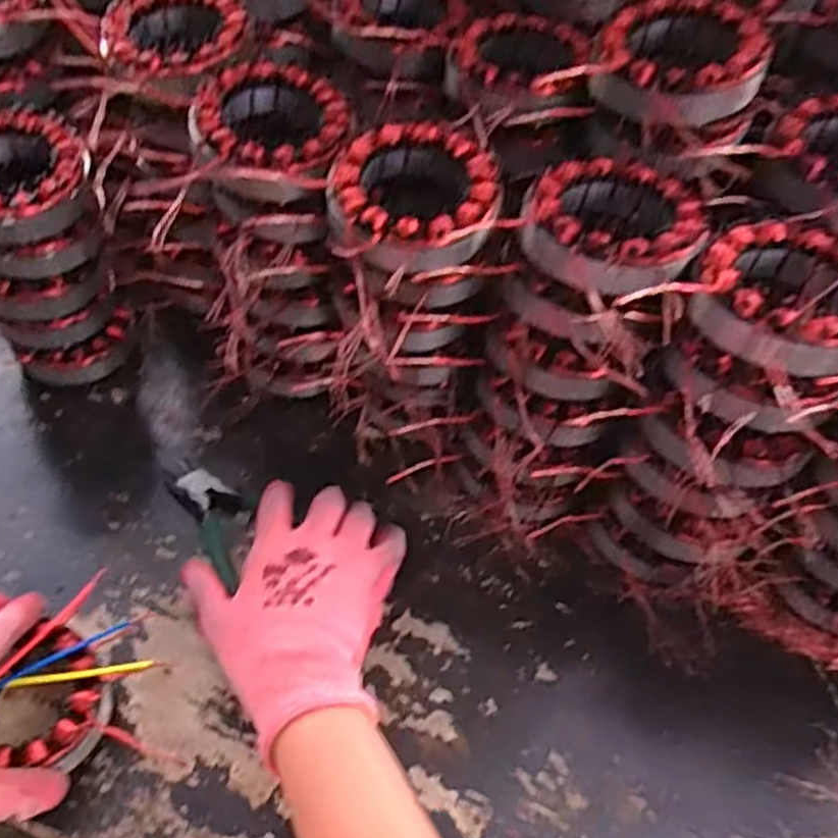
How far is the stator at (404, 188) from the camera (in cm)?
39.4
